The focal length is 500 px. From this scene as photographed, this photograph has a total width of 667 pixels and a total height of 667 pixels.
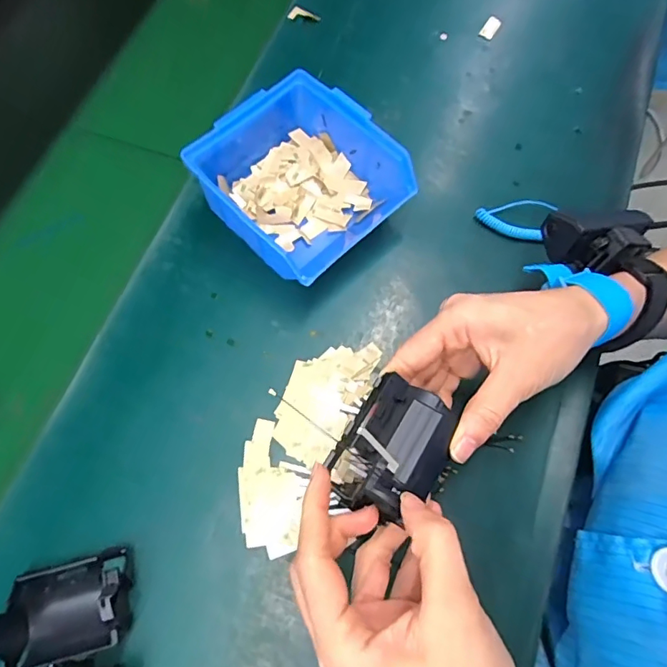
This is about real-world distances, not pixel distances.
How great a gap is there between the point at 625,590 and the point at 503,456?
116 mm

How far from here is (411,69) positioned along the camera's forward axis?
0.475 metres

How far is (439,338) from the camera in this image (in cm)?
27.8

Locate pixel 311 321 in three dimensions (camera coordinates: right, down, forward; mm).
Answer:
(-17, -9, 386)

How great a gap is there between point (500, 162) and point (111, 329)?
1.160ft

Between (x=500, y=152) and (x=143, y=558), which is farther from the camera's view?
(x=500, y=152)

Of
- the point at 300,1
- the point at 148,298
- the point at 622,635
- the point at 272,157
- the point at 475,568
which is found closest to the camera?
the point at 622,635

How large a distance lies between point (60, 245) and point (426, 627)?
39.1 centimetres

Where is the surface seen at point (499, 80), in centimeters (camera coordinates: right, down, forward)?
(15.8, -24.0, 47.6)

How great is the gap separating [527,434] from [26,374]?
37.3 centimetres

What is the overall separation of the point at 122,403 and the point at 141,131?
0.442 m

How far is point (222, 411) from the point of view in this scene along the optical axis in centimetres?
36.1

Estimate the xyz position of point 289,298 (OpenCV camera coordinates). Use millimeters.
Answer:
(-34, -27, 393)

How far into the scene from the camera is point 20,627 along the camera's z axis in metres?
0.300

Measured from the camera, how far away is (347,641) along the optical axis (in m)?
0.203

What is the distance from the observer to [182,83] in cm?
65.3

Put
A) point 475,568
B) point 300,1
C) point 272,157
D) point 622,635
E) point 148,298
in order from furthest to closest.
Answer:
point 300,1 > point 272,157 > point 148,298 > point 475,568 > point 622,635

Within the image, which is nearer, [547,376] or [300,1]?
[547,376]

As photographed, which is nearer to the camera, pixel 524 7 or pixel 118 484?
pixel 118 484

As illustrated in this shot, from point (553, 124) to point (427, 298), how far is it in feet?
0.707

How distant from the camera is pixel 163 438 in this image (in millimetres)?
351

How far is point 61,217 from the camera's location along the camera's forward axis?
1.404ft

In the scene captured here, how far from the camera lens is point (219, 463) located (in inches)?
13.79
